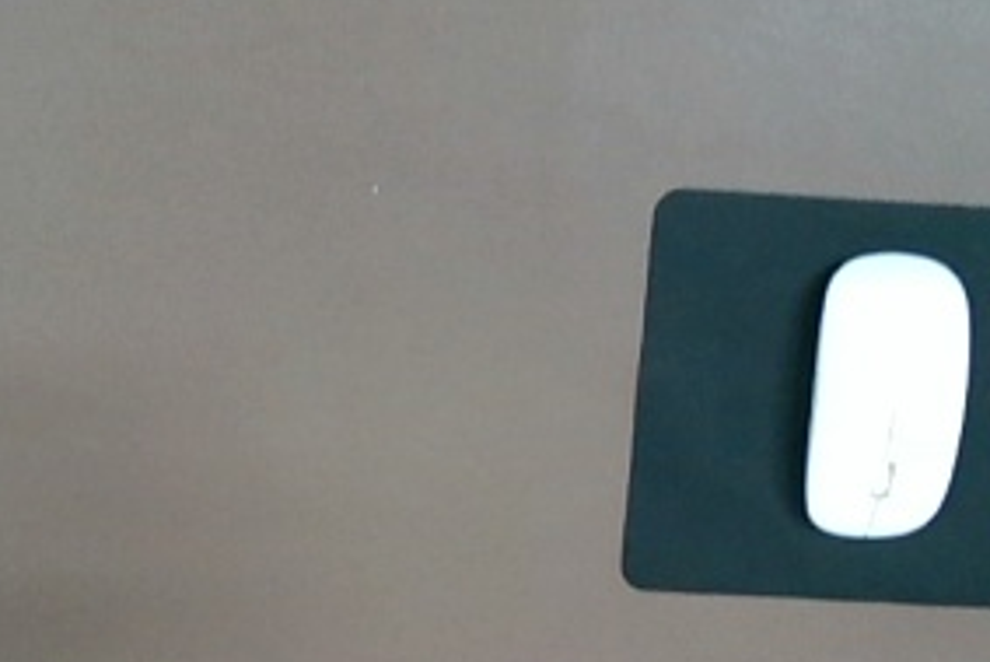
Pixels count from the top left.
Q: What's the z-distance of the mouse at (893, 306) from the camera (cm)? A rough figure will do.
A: 52 cm
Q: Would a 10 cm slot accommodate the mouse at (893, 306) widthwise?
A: yes
